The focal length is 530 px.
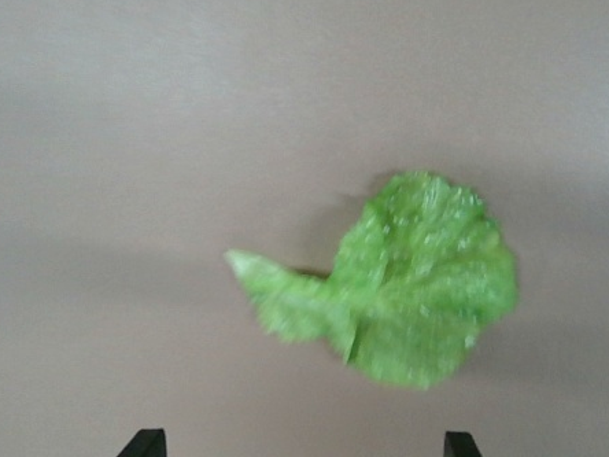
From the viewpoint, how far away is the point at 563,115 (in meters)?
0.293

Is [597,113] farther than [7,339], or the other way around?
[7,339]

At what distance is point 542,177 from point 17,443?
0.387 metres

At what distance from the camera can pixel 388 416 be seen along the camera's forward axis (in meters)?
0.338

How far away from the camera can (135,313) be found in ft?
1.120

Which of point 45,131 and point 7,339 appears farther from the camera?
point 7,339

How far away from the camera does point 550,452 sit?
332 millimetres

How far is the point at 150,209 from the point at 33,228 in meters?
0.075

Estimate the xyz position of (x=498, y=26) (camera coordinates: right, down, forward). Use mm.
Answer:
(105, -109, 288)

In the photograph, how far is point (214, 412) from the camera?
1.148 ft

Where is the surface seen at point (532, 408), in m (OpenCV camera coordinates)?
(0.148, 0.116, 0.327)

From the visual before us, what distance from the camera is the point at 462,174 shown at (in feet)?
1.000

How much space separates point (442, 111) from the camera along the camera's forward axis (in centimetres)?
29.9

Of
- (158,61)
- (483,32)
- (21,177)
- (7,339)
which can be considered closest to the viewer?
(483,32)

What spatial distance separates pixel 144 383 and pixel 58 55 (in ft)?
0.674

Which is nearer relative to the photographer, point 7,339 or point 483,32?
point 483,32

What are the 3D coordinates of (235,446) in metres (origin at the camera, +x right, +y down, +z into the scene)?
(-0.047, 0.148, 0.354)

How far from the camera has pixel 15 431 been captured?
1.206 feet

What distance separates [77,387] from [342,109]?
0.250 m

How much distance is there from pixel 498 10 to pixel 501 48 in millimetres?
20

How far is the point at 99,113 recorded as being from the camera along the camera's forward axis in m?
0.319

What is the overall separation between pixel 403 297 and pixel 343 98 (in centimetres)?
12.0

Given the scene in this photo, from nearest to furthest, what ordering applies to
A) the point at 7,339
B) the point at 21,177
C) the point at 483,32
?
the point at 483,32
the point at 21,177
the point at 7,339
